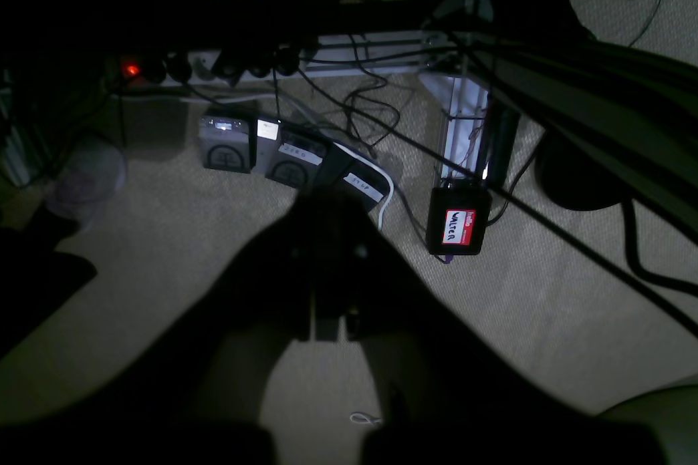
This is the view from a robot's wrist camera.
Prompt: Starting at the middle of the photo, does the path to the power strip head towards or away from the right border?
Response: away from

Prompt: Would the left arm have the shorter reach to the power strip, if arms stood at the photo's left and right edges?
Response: yes

